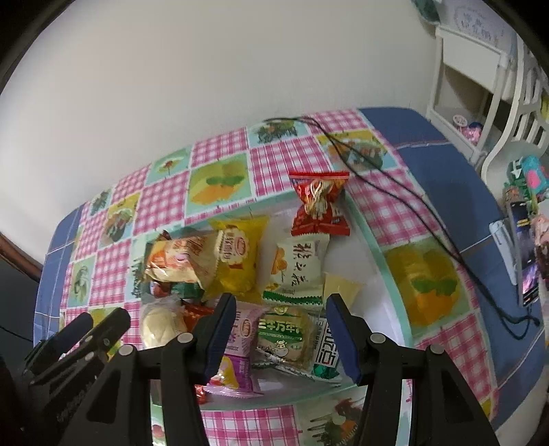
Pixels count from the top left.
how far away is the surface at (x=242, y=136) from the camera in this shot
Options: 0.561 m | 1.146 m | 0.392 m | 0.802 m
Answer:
0.392 m
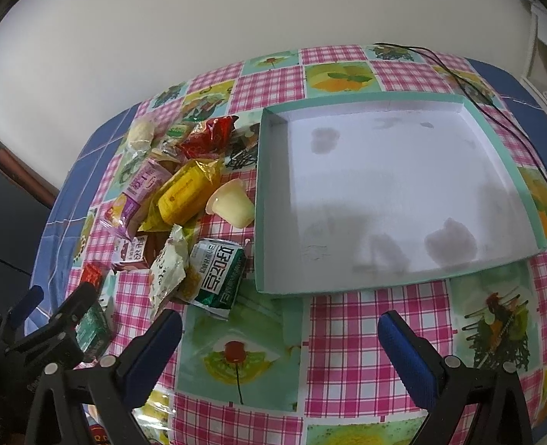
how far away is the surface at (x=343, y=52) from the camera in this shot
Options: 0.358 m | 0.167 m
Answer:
0.358 m
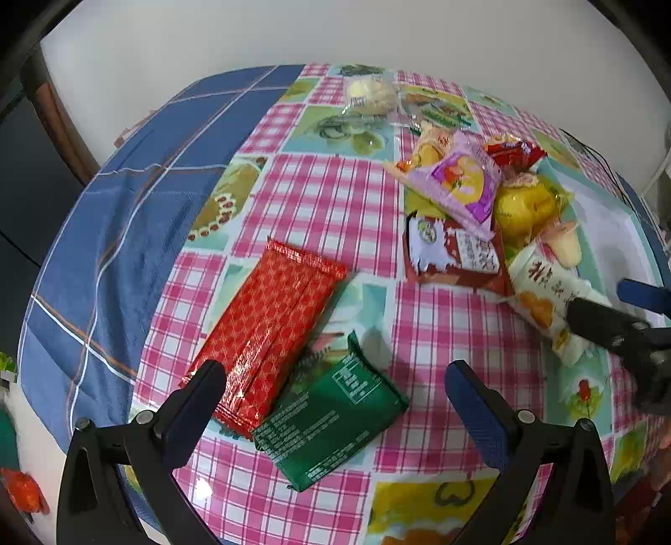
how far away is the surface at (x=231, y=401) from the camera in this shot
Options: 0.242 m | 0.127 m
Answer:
0.127 m
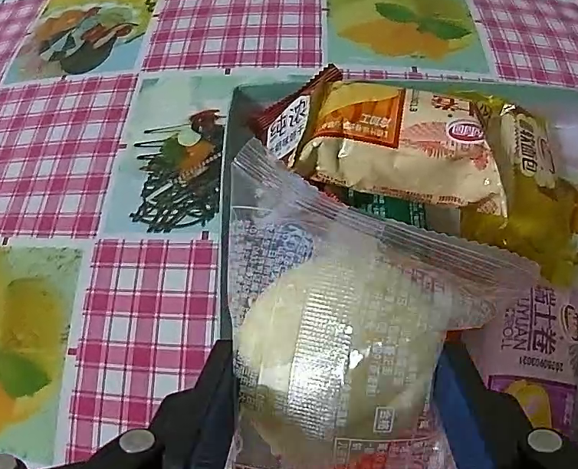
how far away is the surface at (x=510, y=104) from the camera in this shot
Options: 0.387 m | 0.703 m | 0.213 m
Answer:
0.213 m
